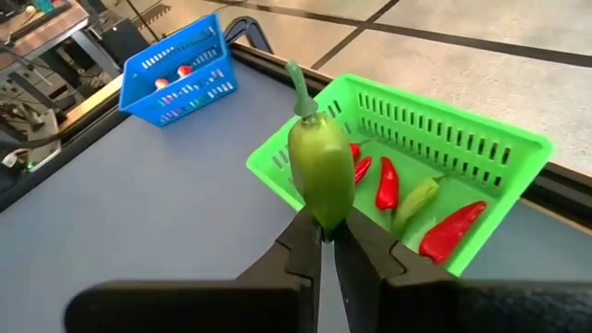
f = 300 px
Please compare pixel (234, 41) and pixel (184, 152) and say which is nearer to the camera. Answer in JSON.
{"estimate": "pixel (184, 152)"}
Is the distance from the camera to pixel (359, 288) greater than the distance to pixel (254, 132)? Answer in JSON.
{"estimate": false}
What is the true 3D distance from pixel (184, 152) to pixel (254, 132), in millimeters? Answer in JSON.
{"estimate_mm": 95}
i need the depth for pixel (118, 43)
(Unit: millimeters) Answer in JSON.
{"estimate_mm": 1827}
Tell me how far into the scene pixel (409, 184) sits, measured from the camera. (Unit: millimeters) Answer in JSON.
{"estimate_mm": 231}
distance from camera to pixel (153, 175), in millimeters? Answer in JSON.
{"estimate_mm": 359}
